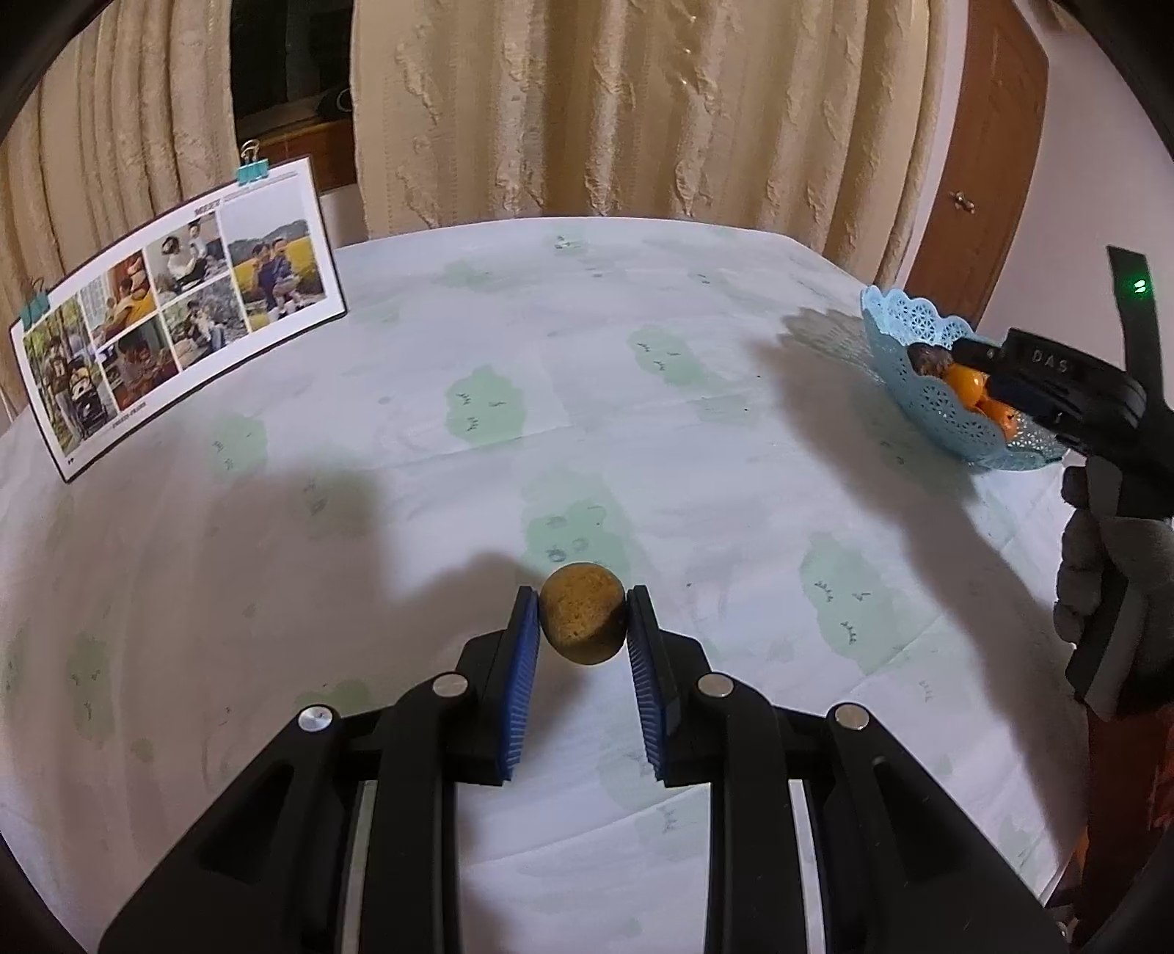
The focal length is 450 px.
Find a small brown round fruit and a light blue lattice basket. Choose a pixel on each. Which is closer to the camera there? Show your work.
Small brown round fruit: at (580, 601), depth: about 11.8 cm
Light blue lattice basket: at (899, 319), depth: about 31.8 cm
Comparison: 11.8 < 31.8
Closer: small brown round fruit
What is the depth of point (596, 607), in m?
0.118
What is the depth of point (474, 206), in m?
0.546
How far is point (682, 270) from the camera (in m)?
0.396
